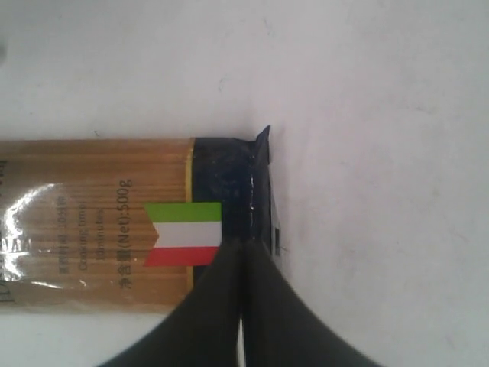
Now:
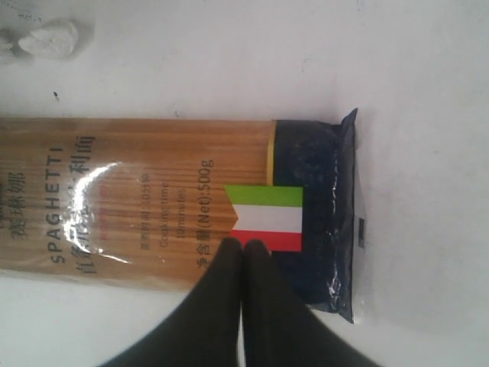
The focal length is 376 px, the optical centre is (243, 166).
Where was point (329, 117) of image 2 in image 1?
[246, 133]
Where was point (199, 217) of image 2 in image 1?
[119, 237]
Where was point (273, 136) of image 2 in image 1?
[191, 154]
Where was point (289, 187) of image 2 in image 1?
[207, 203]
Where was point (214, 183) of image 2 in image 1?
[133, 203]
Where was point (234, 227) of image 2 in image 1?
[155, 245]
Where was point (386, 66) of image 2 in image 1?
[295, 85]
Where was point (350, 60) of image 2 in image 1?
[262, 80]
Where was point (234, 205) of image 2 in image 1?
[154, 223]
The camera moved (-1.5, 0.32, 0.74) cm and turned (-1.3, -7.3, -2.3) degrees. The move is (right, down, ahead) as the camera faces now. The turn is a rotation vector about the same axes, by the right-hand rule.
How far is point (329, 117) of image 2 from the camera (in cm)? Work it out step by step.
Same point in image 1: (246, 133)
Lens distortion: small
Without the rotation = (246, 133) rotated by (1.3, 7.3, 2.3) degrees = (296, 125)
Parallax in x = 296 - 329 = -33 px
Pixels from centre = 296 - 243 = 53 px
Depth = (focal length * move right - pixels from centre * move ahead) / parallax = (376 * (-1.5) - 53 * 0.74) / (-33) = (-564 - 39.22) / (-33) = -603.22 / (-33) = 18.3 cm
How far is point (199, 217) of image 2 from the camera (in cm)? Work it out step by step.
Same point in image 1: (119, 237)
Lens distortion: small
Without the rotation = (119, 237) rotated by (1.3, 7.3, 2.3) degrees = (168, 222)
Parallax in x = 168 - 199 = -31 px
Pixels from centre = 168 - 243 = -75 px
Depth = (focal length * move right - pixels from centre * move ahead) / parallax = (376 * (-1.5) - (-75) * 0.74) / (-31) = (-564 - (-55.5)) / (-31) = -508.5 / (-31) = 16.4 cm
